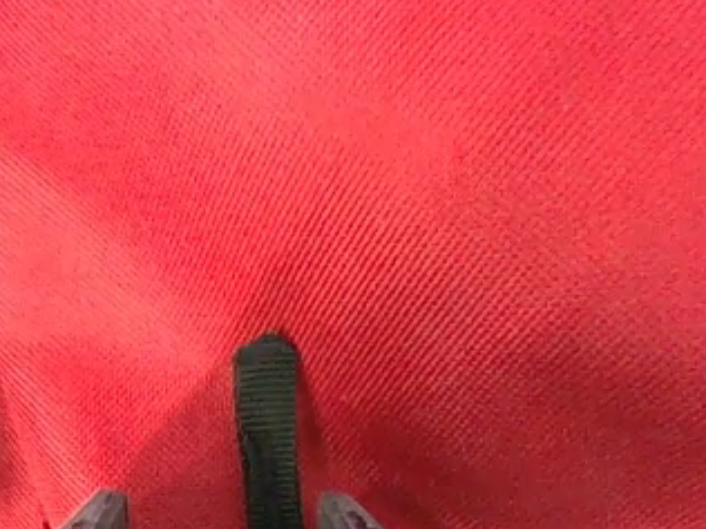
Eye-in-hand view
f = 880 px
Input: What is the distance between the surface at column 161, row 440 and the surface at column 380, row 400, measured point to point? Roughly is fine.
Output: Approximately 41 millimetres
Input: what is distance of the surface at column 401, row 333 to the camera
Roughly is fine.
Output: Approximately 146 millimetres
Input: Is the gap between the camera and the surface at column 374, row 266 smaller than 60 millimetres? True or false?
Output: False
